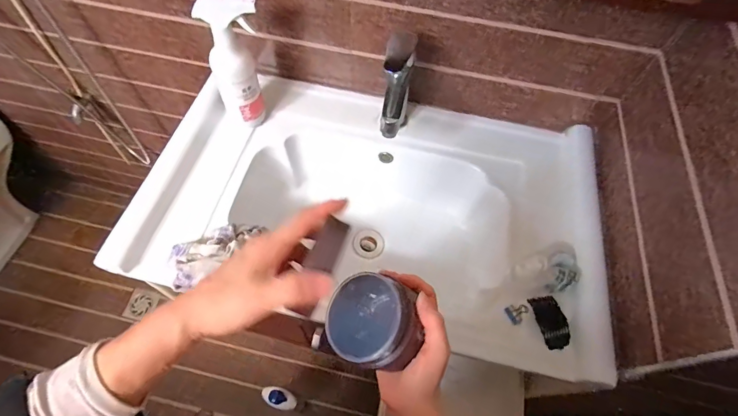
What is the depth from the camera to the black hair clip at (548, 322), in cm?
54.8
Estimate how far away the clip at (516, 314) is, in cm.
55.5
